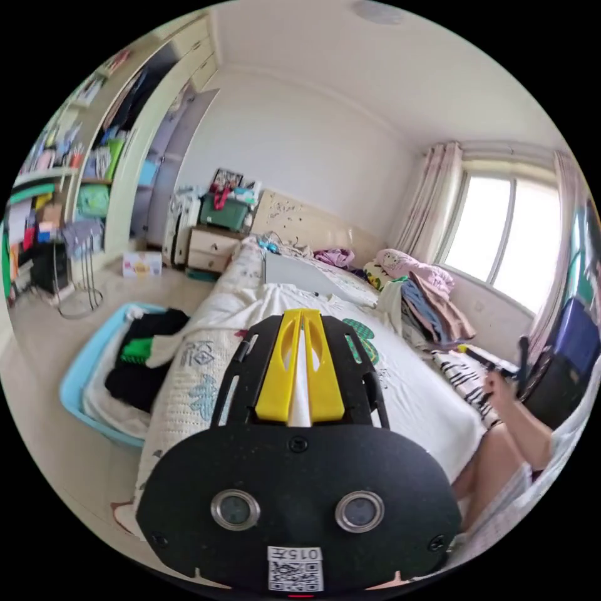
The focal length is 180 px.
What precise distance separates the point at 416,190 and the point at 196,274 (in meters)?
3.178

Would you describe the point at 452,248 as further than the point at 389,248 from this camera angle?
No

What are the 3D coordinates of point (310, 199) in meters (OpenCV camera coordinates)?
(0.113, -1.434, 2.110)

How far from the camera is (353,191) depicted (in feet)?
7.098

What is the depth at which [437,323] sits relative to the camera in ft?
2.150

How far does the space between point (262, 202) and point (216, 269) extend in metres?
1.020

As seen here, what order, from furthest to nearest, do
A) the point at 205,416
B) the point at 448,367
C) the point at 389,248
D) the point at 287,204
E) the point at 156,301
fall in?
the point at 389,248, the point at 287,204, the point at 156,301, the point at 448,367, the point at 205,416

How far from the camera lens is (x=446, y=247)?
71.96 inches

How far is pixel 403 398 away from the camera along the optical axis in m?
0.319

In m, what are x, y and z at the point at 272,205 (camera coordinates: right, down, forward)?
(-0.366, -1.259, 1.979)

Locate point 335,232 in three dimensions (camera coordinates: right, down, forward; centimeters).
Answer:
(48.2, -103.8, 233.1)

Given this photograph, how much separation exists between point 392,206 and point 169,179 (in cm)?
331.2

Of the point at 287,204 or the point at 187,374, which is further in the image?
the point at 287,204

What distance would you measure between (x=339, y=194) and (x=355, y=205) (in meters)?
0.293

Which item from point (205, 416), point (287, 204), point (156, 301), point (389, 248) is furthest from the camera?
point (389, 248)

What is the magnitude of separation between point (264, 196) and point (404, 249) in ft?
6.607

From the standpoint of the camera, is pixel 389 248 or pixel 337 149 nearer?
pixel 337 149

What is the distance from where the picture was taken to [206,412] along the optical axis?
0.189 metres

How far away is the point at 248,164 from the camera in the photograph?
1.728m

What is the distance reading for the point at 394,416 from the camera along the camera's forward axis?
0.267 metres

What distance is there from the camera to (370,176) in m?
2.080

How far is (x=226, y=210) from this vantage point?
1664 mm

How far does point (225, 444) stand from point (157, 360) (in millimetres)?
541
